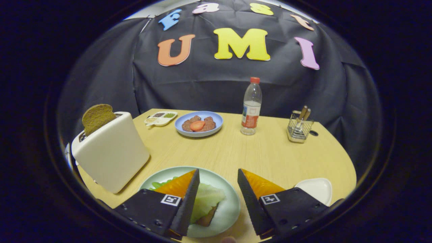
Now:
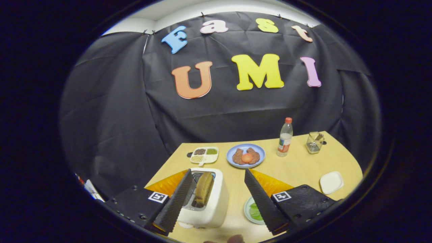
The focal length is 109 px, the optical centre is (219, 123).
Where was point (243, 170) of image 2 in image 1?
[186, 139]
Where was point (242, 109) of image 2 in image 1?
[216, 78]
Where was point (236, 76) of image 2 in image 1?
[215, 46]
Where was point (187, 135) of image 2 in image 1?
[160, 102]
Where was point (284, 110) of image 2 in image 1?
[267, 85]
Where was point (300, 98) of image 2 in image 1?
[290, 75]
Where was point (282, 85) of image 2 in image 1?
[268, 58]
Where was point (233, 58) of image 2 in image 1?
[215, 31]
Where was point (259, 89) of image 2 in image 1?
[240, 60]
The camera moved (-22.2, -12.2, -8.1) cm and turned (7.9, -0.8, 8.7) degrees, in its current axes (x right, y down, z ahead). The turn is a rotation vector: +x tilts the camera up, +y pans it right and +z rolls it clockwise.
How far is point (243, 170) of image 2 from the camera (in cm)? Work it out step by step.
Same point in image 1: (186, 139)
Lens distortion: too large to triangulate
Depth by eye ≈ 46.2 cm
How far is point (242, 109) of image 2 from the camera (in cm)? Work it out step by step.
Same point in image 1: (216, 78)
Lens distortion: too large to triangulate
Depth by eye ≈ 77.9 cm
